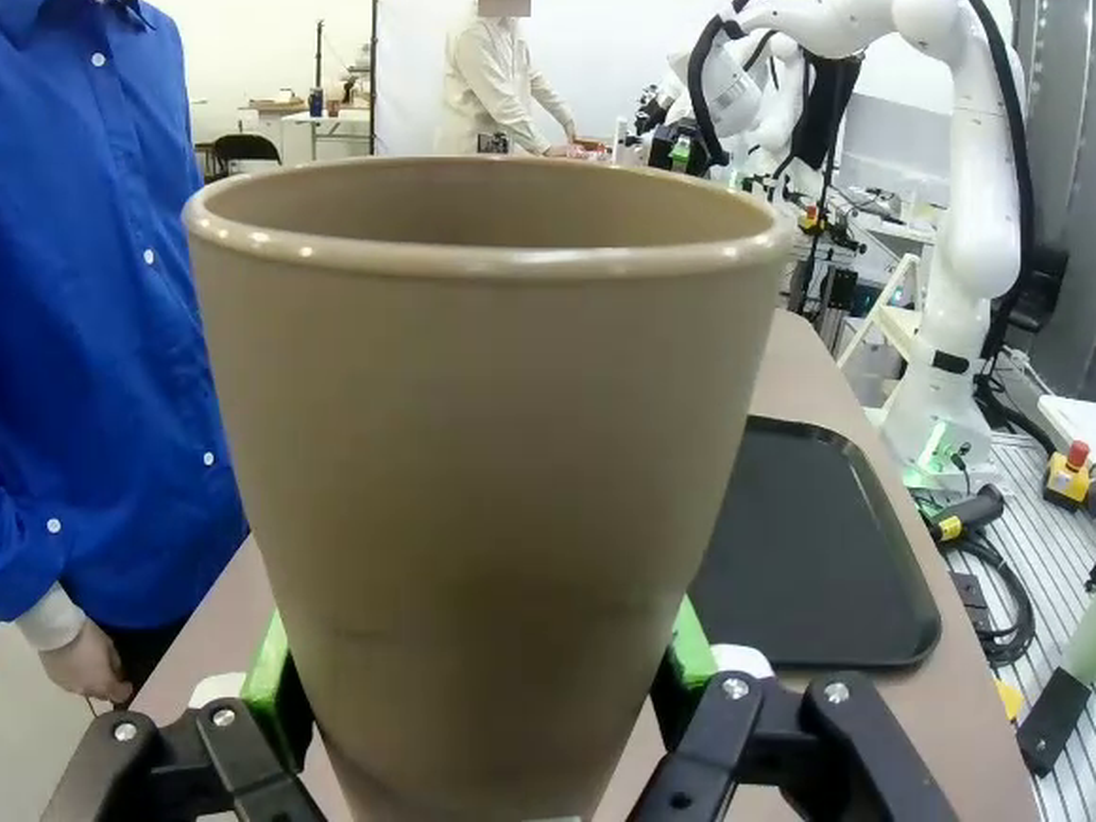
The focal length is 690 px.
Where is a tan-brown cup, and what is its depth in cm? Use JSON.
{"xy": [488, 482], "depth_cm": 6.6}
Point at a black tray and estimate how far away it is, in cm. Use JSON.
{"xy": [822, 548], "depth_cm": 52.7}
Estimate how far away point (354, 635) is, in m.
0.083
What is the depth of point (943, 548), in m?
0.718
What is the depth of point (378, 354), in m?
0.061
